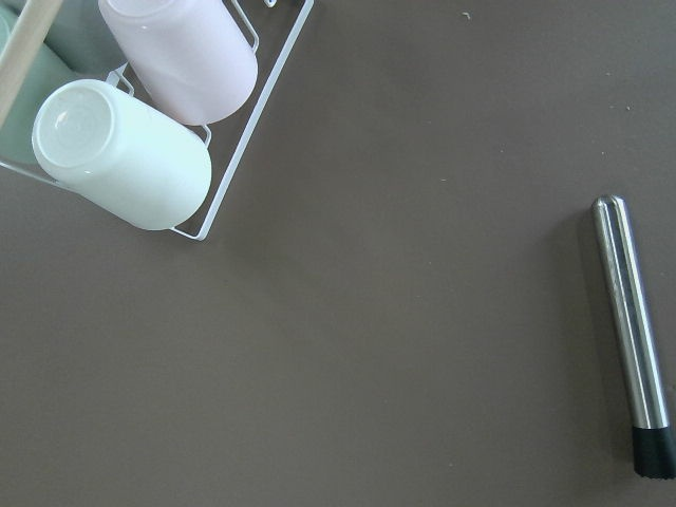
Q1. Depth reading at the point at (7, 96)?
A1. 9.6 inches

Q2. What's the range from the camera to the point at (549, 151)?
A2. 15.4 inches

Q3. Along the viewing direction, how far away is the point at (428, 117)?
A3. 15.8 inches

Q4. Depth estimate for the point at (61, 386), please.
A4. 16.1 inches

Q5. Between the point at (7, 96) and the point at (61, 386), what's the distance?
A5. 10.2 inches

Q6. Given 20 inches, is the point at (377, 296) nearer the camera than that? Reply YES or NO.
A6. YES

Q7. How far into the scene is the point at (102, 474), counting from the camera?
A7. 15.8 inches

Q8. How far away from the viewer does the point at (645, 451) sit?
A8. 13.9 inches

